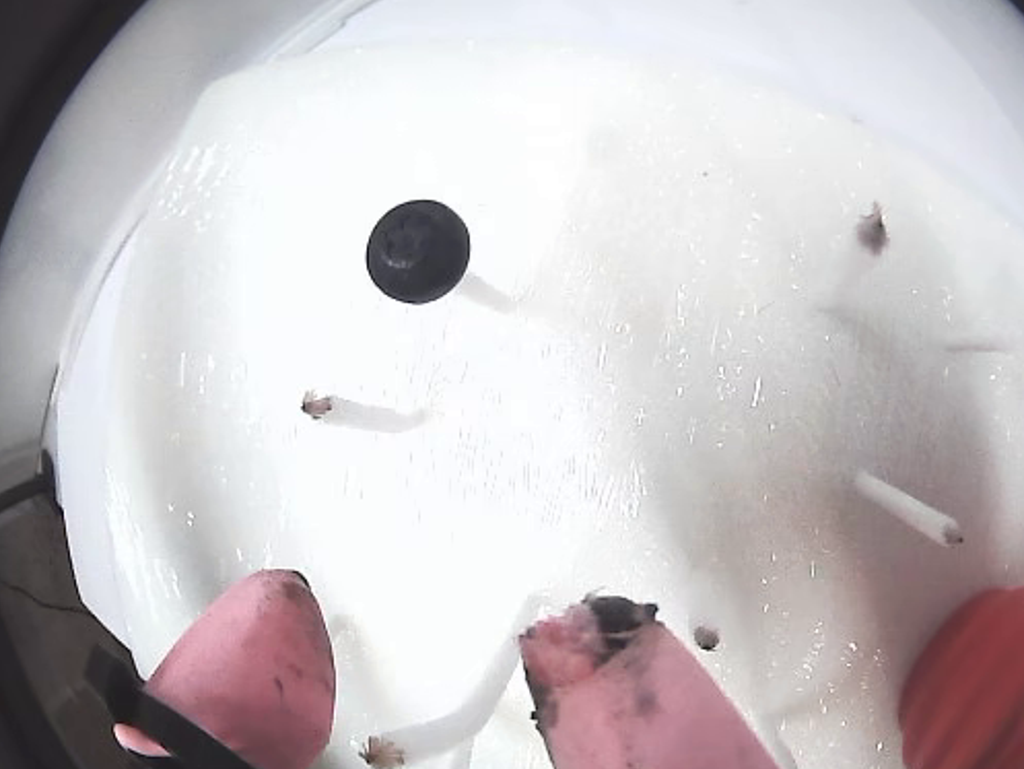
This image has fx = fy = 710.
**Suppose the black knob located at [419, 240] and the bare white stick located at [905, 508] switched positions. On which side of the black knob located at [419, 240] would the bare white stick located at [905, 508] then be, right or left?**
left

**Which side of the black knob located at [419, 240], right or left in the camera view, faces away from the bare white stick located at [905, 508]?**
left

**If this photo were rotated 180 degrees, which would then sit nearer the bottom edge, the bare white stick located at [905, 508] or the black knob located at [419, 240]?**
the black knob

